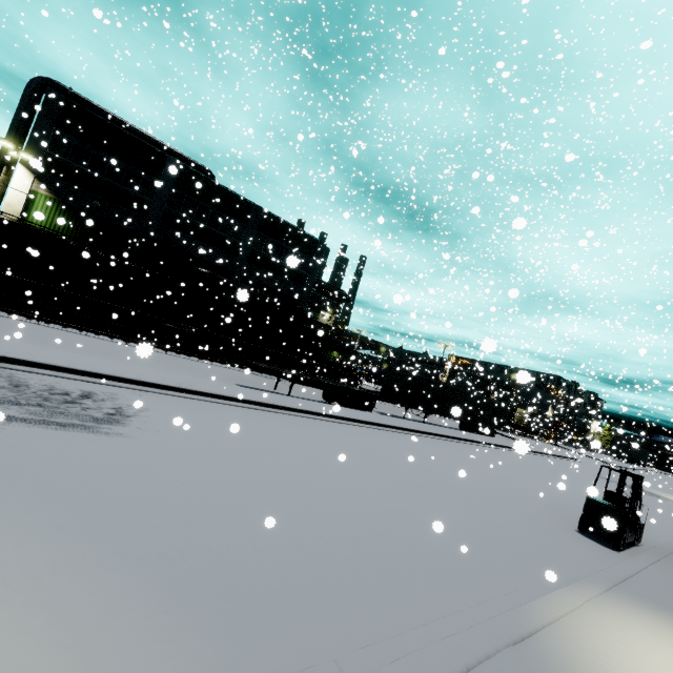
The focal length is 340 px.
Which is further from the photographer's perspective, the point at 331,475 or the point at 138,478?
the point at 331,475

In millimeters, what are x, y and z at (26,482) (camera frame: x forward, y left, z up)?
(4770, 4389, -2064)

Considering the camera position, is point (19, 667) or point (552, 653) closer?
point (19, 667)

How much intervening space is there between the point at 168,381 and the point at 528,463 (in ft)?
77.0

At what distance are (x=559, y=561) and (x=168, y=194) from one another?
33.2m

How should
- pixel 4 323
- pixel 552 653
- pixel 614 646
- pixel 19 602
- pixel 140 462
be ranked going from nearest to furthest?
pixel 19 602
pixel 552 653
pixel 614 646
pixel 140 462
pixel 4 323

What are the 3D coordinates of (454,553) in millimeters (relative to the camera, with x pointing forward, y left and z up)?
(6570, -2310, -4240)

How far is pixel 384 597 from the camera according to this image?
4.62 m

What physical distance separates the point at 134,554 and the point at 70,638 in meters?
1.17

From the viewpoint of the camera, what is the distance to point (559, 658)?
4.07m

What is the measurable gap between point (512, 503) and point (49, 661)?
12656 mm

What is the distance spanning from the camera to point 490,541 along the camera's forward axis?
7.73 m

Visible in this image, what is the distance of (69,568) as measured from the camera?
3.56 metres

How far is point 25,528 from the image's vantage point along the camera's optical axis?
391 cm

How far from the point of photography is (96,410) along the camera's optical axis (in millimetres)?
8344

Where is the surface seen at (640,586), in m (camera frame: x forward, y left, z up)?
(7.08, -6.41, -5.26)

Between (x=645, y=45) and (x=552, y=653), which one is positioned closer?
(x=552, y=653)

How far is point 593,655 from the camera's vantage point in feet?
14.2

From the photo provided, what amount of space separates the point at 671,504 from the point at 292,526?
33.2 m

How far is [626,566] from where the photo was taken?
25.9 ft

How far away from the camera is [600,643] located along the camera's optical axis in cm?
466

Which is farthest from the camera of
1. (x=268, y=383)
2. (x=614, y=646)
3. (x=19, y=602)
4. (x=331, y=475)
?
(x=268, y=383)

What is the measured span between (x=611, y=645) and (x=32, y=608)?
701cm
